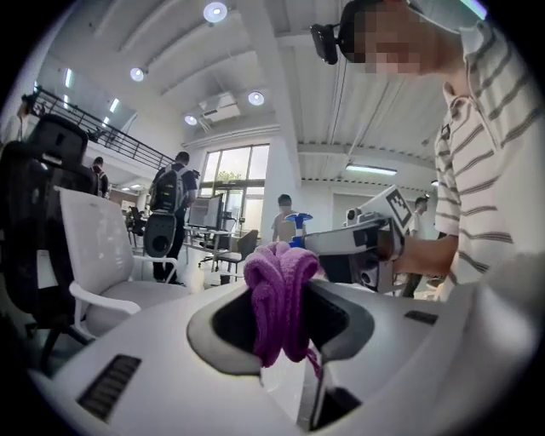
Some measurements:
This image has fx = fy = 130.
range to the spot at pixel (317, 226) ... 4.12 meters.
the spot at pixel (307, 130) distance from viewpoint ... 1.99 meters.
distance camera to the spot at pixel (351, 136) ... 1.90 meters.
the spot at pixel (339, 151) depth value ... 2.20 meters.
which farther the spot at pixel (355, 248) vs the spot at pixel (375, 143) ... The spot at pixel (375, 143).
estimated depth of the spot at pixel (236, 213) ... 4.86 meters.
